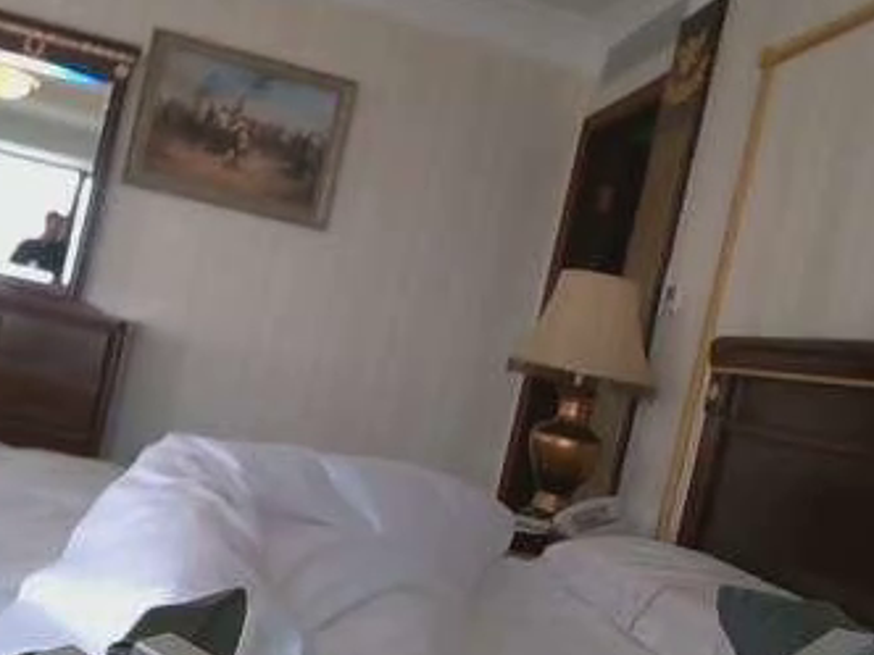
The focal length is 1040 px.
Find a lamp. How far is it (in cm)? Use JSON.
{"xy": [585, 345], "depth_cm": 285.1}
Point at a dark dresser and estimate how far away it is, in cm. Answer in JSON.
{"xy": [6, 364], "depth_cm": 341.4}
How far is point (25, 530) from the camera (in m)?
1.400
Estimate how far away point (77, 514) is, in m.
1.565
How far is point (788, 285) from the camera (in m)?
2.399
